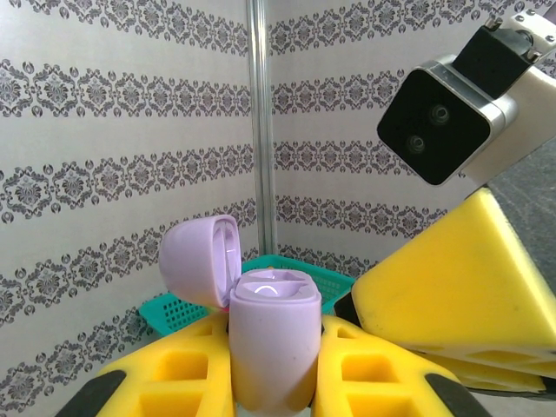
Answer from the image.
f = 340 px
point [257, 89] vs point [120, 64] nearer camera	point [120, 64]
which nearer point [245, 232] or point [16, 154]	point [16, 154]
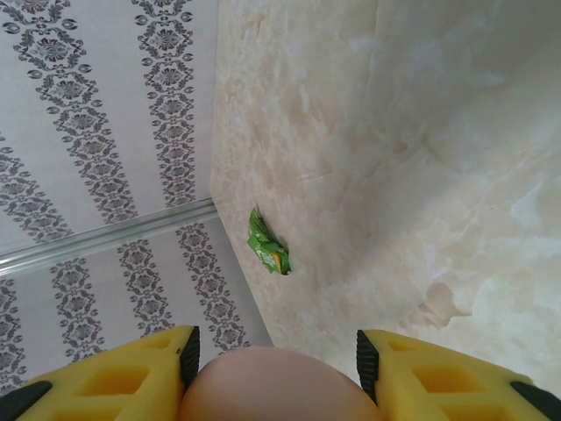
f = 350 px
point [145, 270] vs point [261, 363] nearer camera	point [261, 363]
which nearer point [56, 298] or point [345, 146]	point [345, 146]
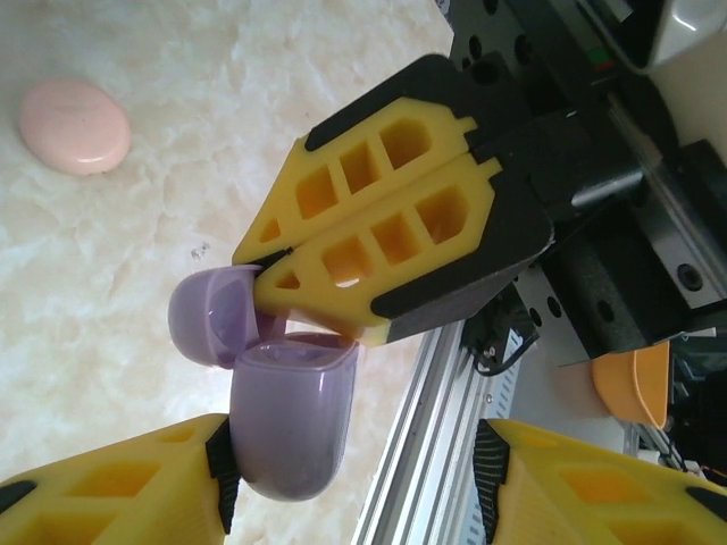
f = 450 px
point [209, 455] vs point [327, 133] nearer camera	point [209, 455]
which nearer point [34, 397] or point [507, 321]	point [34, 397]
